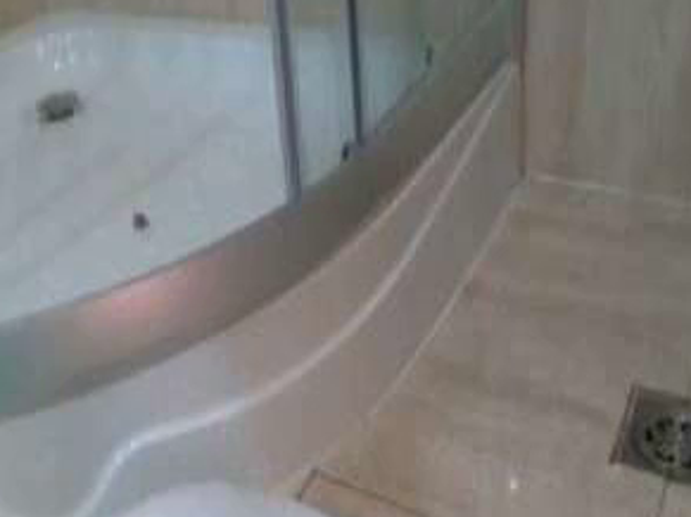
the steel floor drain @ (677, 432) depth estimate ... 68.4 centimeters
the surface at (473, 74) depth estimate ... 86.7 centimeters
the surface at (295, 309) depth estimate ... 63.5 centimeters
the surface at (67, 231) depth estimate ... 88.2 centimeters
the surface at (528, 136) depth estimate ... 100.2 centimeters
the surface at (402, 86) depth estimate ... 78.1 centimeters
